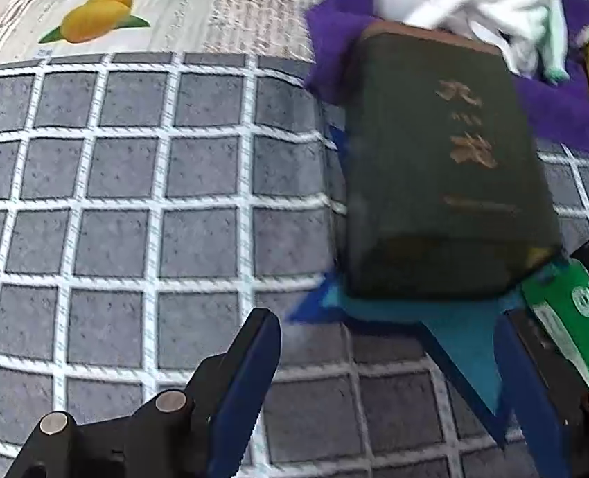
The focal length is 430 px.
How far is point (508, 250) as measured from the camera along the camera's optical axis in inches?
5.50

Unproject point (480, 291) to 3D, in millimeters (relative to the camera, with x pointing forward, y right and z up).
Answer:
(178, 83, -25)

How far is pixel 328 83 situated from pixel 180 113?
80mm

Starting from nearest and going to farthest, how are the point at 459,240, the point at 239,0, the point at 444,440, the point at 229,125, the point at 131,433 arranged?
the point at 131,433 < the point at 459,240 < the point at 444,440 < the point at 229,125 < the point at 239,0

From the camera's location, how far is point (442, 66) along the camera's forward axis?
172mm

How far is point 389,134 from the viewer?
15.3 centimetres

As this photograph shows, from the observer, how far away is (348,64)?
19.8 centimetres

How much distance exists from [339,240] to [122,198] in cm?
10.7

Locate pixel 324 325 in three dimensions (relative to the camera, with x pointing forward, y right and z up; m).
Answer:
(0.174, 0.012, -0.036)

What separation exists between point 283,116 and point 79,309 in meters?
0.141

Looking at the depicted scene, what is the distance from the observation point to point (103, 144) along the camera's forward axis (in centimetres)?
20.4

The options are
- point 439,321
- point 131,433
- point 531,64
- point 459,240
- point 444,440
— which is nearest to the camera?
point 131,433

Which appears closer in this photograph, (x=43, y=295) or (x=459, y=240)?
(x=459, y=240)

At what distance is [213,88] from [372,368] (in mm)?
162

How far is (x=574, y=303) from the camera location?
186 mm

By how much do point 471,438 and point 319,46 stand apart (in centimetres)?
19.4

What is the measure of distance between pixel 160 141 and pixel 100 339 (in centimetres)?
10.0

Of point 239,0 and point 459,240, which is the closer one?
point 459,240

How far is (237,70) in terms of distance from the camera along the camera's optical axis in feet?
0.735

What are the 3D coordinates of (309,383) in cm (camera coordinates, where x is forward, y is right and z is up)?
(16.3, 0.4, -5.7)

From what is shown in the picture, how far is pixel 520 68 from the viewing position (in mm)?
240

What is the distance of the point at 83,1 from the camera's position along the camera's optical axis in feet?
0.893

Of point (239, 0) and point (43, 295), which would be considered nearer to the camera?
point (43, 295)
